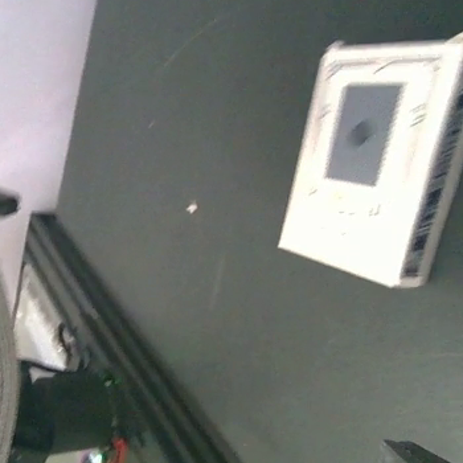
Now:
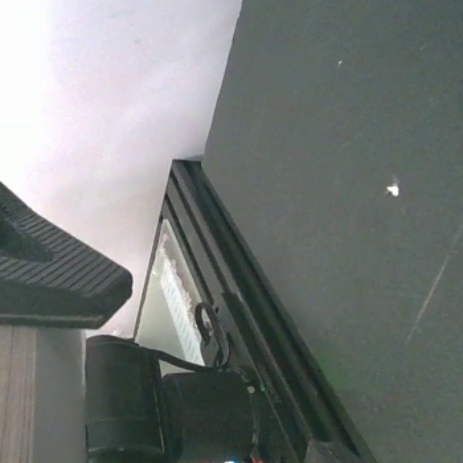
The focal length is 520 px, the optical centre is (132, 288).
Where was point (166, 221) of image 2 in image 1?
[27, 266]
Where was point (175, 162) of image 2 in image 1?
[33, 214]
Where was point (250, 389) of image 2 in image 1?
[107, 383]
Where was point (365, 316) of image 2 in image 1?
[182, 302]
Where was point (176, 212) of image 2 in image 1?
[36, 256]
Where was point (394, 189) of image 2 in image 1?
[191, 208]
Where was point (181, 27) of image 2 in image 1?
[32, 101]
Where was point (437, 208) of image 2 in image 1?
[216, 216]
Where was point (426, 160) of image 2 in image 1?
[207, 186]
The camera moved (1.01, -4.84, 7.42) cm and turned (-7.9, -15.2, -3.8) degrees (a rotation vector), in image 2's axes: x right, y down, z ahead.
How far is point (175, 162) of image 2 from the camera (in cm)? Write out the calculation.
Match in image 1: (33, 214)
Lens distortion: small
Without the rotation = (33, 214) rotated by (7.9, 15.2, 3.8) degrees = (179, 138)
Disparity in y = 138 − 162 = -24 px
Pixels from centre = 138 − 288 = -150 px
Depth = (focal length × move down − pixels from centre × move ahead) / disparity = (520 × (-4.84) − (-150) × 7.42) / (-24) = (-2516.8 − (-1113)) / (-24) = -1403.8 / (-24) = 58.5 cm
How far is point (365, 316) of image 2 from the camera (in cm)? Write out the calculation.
Match in image 1: (182, 302)
Lens distortion: small
Without the rotation = (182, 302) rotated by (7.9, 15.2, 3.8) degrees = (331, 237)
Disparity in y = 237 − 316 = -79 px
Pixels from centre = 237 − 288 = -51 px
Depth = (focal length × move down − pixels from centre × move ahead) / disparity = (520 × (-4.84) − (-51) × 7.42) / (-79) = (-2516.8 − (-378.42)) / (-79) = -2138.38 / (-79) = 27.1 cm
